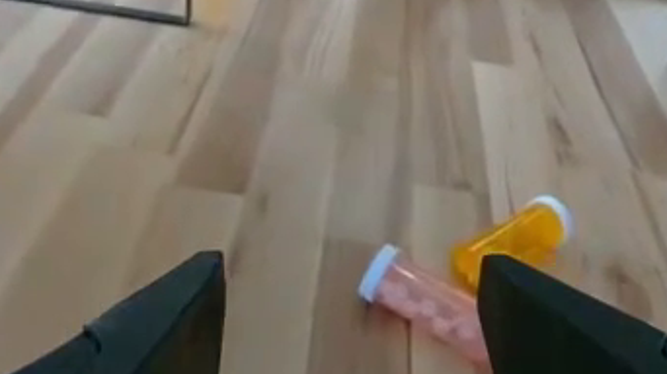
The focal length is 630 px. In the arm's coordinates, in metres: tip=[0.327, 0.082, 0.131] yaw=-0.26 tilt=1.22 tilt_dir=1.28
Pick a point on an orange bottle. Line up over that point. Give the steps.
Orange bottle: at (510, 236)
Where the gripper would land: below the picture
Error right in the picture ≈ 0.102 m
Error up in the picture ≈ 0.149 m
Picture right, in the arm's axes = (cos(yaw), sin(yaw)) = (cos(-0.26), sin(-0.26)) = (0.966, -0.257)
Picture up, in the arm's axes = (-sin(yaw), cos(yaw)) = (0.257, 0.966)
Move = error right · picture right + error up · picture up = 0.102 · (0.966, -0.257) + 0.149 · (0.257, 0.966) = (0.137, 0.118) m
Goal = tip + move = (0.327, 0.082) + (0.137, 0.118) = (0.464, 0.200) m
Length of the move = √(0.137² + 0.118²) = 0.181 m
Lined up already (within 0.02 m)? 0.181 ≥ 0.02, so no
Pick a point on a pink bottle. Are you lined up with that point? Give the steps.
Pink bottle: at (426, 302)
Where the gripper would land: below the picture
Error right in the picture ≈ 0.054 m
Error up in the picture ≈ 0.105 m
Picture right, in the arm's axes = (cos(yaw), sin(yaw)) = (cos(-0.26), sin(-0.26)) = (0.966, -0.257)
Picture up, in the arm's axes = (-sin(yaw), cos(yaw)) = (0.257, 0.966)
Move = error right · picture right + error up · picture up = 0.054 · (0.966, -0.257) + 0.105 · (0.257, 0.966) = (0.079, 0.088) m
Goal = tip + move = (0.327, 0.082) + (0.079, 0.088) = (0.406, 0.170) m
Length of the move = √(0.079² + 0.088²) = 0.118 m
Lined up (within 0.02 m)? 0.118 ≥ 0.02, so no
